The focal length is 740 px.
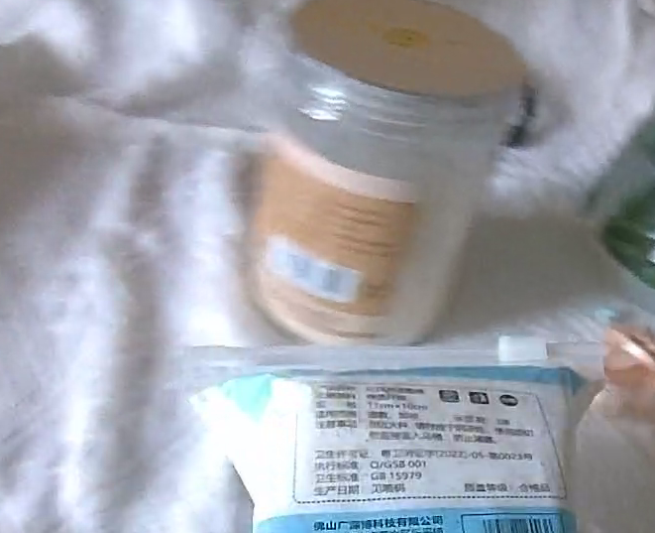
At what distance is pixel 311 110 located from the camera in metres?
0.205

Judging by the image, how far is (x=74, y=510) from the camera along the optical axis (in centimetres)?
19.4

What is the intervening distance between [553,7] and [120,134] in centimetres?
23.8

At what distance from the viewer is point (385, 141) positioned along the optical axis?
0.202 m

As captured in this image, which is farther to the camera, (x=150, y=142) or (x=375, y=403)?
(x=150, y=142)

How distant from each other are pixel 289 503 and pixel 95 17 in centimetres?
31.9

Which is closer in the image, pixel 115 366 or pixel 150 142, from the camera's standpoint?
pixel 115 366

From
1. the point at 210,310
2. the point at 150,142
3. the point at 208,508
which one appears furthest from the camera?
the point at 150,142

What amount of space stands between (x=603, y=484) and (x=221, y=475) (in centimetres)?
12.8

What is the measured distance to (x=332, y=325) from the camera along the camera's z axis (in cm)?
24.8

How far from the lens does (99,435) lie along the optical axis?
0.702 ft

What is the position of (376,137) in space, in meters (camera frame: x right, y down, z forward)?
(0.013, -0.036, 0.202)

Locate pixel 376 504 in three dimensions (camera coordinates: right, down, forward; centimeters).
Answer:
(0.7, 3.7, 11.0)

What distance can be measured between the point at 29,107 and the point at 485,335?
240 mm

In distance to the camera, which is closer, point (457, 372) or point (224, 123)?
point (457, 372)

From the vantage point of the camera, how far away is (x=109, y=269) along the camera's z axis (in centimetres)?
26.8

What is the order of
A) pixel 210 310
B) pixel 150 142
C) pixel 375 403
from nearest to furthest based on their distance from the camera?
pixel 375 403, pixel 210 310, pixel 150 142

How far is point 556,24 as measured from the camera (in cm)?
38.1

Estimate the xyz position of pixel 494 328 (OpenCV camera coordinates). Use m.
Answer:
(0.064, 0.023, 0.275)

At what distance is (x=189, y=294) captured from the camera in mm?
264

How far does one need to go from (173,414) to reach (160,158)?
13.9 centimetres

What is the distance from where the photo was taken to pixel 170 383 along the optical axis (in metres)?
0.234

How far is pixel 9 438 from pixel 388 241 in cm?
13.2
